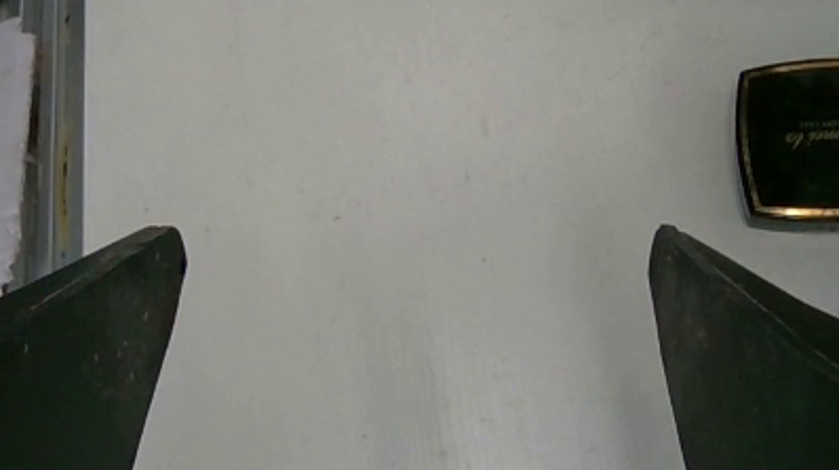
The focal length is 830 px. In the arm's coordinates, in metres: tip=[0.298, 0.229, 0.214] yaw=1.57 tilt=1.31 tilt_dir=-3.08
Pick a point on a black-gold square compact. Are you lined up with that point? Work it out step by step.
Black-gold square compact: pixel (831, 138)
Where the gripper would land if lowered straight down: (551, 400)
Gap right in the image ≈ 0.114 m
Gap up in the image ≈ 0.090 m
Image right, in the arm's axes = (cos(yaw), sin(yaw)) = (cos(1.57), sin(1.57)) = (0.001, 1.000)
Image up, in the arm's axes = (-sin(yaw), cos(yaw)) = (-1.000, 0.001)
Move = gap right * image right + gap up * image up = 0.114 * (0.001, 1.000) + 0.090 * (-1.000, 0.001) = (-0.090, 0.114) m
Goal = tip + move = (0.298, 0.229) + (-0.090, 0.114) = (0.208, 0.343) m
Distance to move = sqrt((-0.090)^2 + 0.114^2) = 0.145 m
Lined up (within 0.02 m)? 0.145 >= 0.02, so no
